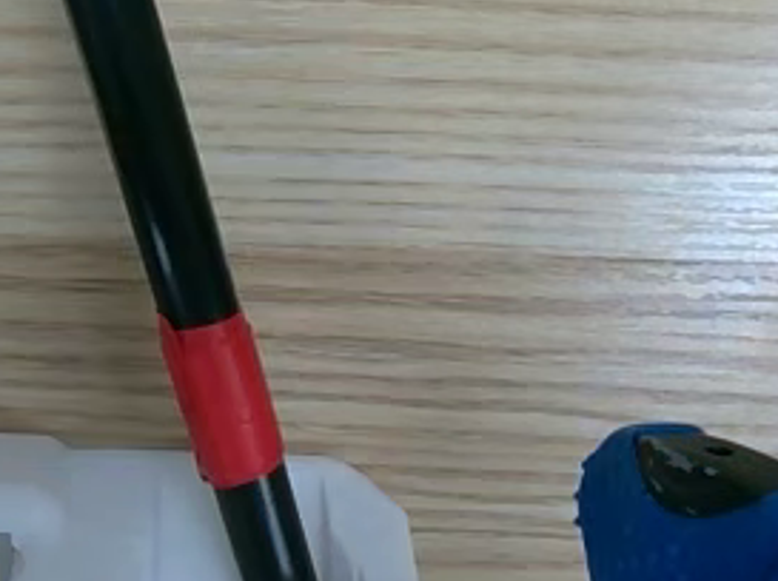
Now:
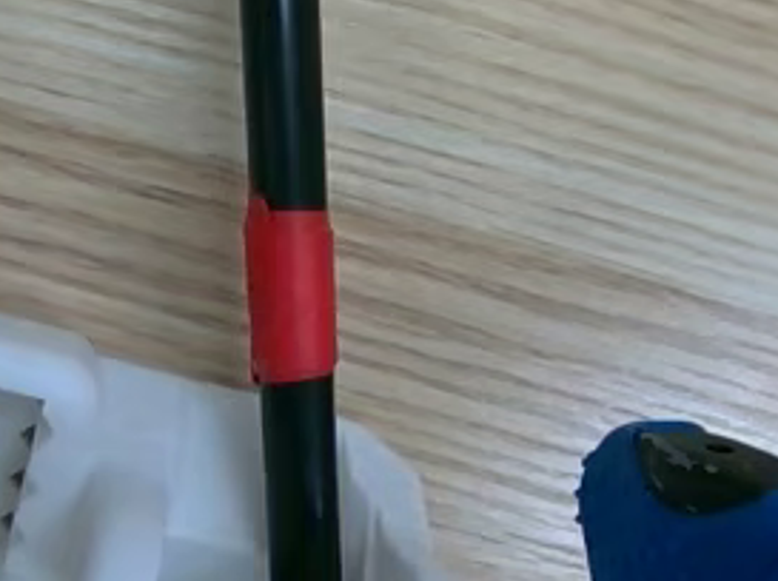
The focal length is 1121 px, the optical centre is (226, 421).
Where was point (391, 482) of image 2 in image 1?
[373, 530]
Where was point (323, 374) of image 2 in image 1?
[272, 470]
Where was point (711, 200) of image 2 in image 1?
[676, 163]
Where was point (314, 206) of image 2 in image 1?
[226, 313]
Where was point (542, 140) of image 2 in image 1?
[475, 144]
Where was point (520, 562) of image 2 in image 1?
[535, 546]
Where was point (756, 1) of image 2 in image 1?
out of view
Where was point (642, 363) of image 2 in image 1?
[629, 338]
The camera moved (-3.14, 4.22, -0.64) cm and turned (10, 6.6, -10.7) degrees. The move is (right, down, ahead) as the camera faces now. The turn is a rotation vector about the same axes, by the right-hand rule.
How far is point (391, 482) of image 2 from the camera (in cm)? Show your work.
In image 1: (373, 530)
Lens distortion: small
Corrected for the turn = (373, 530) rotated by (-10, -6.6, 10.7) degrees = (204, 745)
Parallax in y = 745 - 482 = 263 px
Pixels from centre = 745 - 421 = 324 px
Depth = (focal length · move down - pixels from centre · move ahead) / parallax = (1121 · 4.22 - 324 · (-0.64)) / 263 = (4730.62 - (-207.36)) / 263 = 4937.98 / 263 = 18.8 cm
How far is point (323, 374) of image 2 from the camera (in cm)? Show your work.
In image 1: (272, 470)
Lens distortion: small
Corrected for the turn = (272, 470) rotated by (-10, -6.6, 10.7) degrees = (114, 665)
Parallax in y = 665 - 374 = 291 px
Pixels from centre = 665 - 421 = 244 px
Depth = (focal length · move down - pixels from centre · move ahead) / parallax = (1121 · 4.22 - 244 · (-0.64)) / 291 = (4730.62 - (-156.16)) / 291 = 4886.78 / 291 = 16.8 cm
